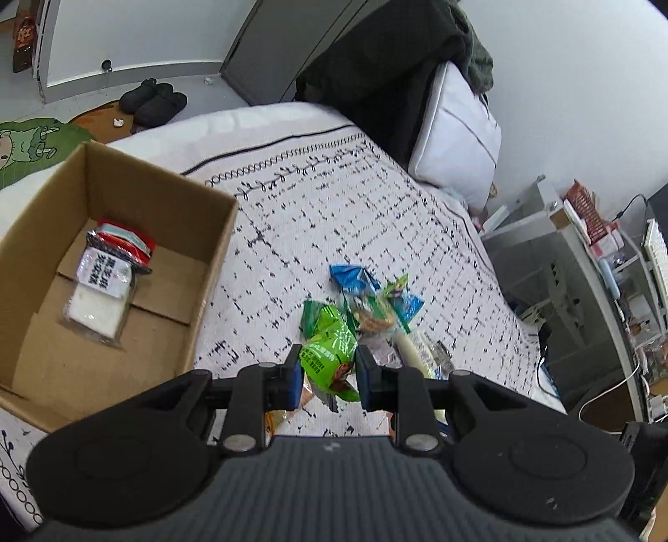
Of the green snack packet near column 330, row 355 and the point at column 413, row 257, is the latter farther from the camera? Yes
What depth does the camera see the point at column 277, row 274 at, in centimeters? 33.2 cm
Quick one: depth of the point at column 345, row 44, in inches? 19.5 in
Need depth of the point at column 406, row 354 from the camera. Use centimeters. 34.5 cm
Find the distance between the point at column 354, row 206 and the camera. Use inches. 18.1 in
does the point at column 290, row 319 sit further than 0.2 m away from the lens Yes
